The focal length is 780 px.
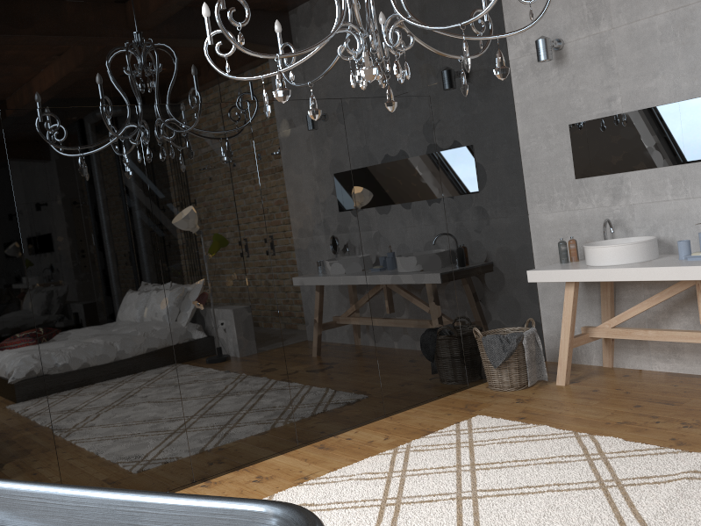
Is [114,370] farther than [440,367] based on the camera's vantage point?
No

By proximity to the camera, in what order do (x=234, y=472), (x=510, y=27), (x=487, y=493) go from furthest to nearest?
(x=510, y=27) → (x=234, y=472) → (x=487, y=493)

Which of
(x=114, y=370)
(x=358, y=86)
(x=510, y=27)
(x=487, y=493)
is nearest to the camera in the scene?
(x=487, y=493)

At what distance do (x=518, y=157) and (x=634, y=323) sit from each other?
144 centimetres

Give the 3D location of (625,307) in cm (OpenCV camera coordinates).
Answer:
(184, 30, 523)

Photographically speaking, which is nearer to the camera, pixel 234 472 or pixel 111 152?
pixel 111 152

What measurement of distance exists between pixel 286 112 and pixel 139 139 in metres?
0.92

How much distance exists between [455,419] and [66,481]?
2202mm

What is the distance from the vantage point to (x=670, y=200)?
16.0ft

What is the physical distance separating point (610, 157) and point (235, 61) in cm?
252

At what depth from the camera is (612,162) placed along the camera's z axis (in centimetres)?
513

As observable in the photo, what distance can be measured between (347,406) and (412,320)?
2.39ft

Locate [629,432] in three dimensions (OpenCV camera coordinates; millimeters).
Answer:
(1424, 865, 3990)

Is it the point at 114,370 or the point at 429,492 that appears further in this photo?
the point at 114,370

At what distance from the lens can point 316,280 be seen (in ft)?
15.1

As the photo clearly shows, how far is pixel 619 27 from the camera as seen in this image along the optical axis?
495 centimetres

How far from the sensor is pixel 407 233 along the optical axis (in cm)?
504

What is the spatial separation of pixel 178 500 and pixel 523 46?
14.2 ft

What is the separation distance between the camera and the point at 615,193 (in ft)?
16.9

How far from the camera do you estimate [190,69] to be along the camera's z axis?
4.15 metres

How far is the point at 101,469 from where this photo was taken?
380 cm

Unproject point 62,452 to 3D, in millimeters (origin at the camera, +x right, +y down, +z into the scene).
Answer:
(-1370, 902, 3691)

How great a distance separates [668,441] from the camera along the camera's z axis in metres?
3.78
